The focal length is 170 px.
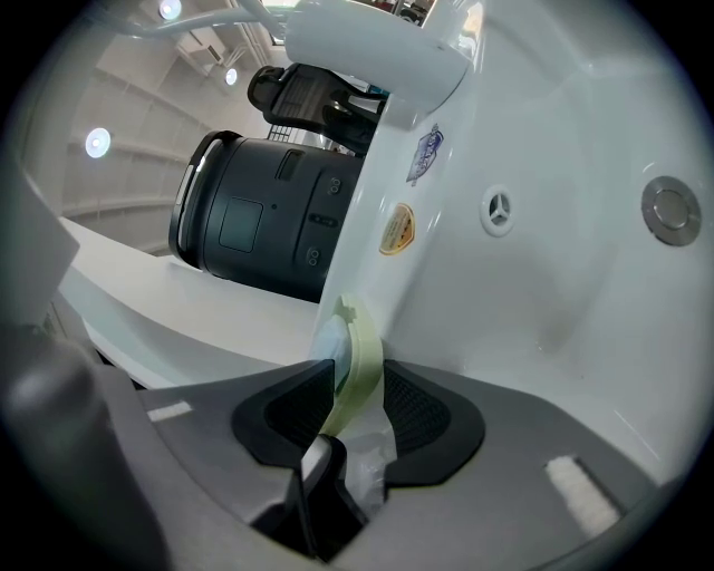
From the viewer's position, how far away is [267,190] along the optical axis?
44.1 cm

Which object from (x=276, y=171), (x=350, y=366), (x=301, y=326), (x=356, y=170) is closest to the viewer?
(x=350, y=366)

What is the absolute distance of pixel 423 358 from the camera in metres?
0.09

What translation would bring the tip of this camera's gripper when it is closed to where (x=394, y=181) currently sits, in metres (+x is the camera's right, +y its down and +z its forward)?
(0.037, -0.137, 0.022)

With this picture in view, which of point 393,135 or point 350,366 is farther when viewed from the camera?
point 393,135

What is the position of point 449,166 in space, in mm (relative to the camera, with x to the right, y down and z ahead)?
(47, -60, 72)

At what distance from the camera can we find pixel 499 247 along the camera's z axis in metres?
0.07

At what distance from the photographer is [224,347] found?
0.763 feet

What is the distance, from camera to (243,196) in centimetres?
42.8

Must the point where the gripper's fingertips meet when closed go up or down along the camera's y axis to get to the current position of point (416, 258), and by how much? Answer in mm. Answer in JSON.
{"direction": "up", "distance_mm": 65}

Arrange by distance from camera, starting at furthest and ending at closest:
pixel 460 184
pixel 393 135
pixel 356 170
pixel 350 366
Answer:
pixel 356 170 > pixel 393 135 > pixel 350 366 > pixel 460 184

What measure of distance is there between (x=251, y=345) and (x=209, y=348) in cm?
7.7

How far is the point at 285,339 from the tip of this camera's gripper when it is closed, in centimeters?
25.3

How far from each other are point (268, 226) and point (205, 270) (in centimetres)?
29.0

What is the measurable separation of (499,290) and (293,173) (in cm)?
57.5

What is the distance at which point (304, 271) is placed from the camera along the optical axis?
503 mm

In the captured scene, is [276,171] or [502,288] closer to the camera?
[502,288]

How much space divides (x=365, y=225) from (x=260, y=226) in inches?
17.37

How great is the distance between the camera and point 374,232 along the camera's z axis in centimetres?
14.6

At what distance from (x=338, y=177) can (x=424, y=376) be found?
0.56 m

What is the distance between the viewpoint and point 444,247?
7.8cm

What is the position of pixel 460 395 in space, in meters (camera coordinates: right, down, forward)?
(0.041, 0.046, 0.054)

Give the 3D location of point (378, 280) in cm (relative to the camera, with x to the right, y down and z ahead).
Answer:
(1.5, 0.0, 12.3)

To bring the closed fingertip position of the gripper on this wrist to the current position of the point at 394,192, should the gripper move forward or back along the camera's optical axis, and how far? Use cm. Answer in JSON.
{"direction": "forward", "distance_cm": 2.0}

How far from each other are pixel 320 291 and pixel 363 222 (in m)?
0.40

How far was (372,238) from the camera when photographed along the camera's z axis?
14.8cm

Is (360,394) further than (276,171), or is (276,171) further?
(276,171)
